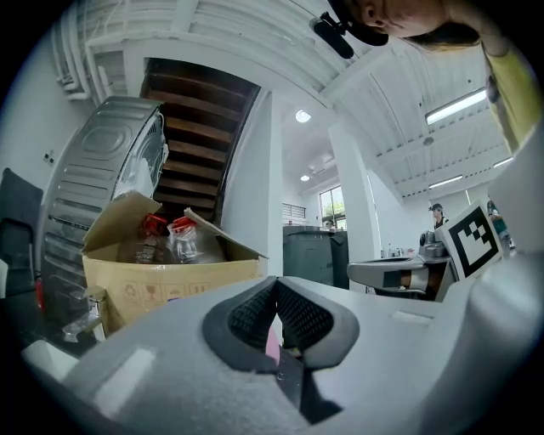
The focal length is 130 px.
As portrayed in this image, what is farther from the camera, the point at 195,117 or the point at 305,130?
the point at 305,130

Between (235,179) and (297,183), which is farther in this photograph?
(297,183)

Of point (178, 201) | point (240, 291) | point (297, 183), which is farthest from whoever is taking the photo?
point (297, 183)

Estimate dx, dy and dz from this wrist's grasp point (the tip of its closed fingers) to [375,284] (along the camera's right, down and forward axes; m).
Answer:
(0.114, 0.029, 0.010)

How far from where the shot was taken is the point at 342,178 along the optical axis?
1221 mm

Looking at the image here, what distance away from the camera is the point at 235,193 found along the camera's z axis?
1542mm

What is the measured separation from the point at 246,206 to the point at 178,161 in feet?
4.21

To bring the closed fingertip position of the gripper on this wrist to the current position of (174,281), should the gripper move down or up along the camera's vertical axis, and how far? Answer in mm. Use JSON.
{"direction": "down", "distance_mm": 102}

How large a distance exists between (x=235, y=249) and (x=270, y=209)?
28.8cm

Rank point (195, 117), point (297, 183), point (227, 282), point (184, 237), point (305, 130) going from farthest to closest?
point (297, 183) > point (305, 130) > point (195, 117) > point (184, 237) > point (227, 282)

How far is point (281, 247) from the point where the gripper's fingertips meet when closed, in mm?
595

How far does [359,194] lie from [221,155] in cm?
164.7

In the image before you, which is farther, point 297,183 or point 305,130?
point 297,183

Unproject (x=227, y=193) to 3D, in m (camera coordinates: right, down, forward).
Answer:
(-0.775, -0.374, 2.074)

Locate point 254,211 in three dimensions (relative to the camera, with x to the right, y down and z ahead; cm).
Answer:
(-13.0, -3.0, 87.5)

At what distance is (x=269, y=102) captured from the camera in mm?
1002

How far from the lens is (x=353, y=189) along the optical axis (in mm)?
1104

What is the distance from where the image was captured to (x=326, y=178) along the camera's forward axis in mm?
5900

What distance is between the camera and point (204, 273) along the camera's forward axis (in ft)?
0.90

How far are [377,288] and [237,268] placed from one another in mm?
302

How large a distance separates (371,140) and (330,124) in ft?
3.62

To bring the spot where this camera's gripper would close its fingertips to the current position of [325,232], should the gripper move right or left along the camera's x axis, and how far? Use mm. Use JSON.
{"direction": "right", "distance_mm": 410}

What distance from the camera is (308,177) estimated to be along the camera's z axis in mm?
6268

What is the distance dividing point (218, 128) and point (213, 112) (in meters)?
0.23

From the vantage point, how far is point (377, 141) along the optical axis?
1.73 meters

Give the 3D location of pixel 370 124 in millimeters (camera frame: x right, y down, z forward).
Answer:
(1475, -1395, 1439)

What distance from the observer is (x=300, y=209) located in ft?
21.91
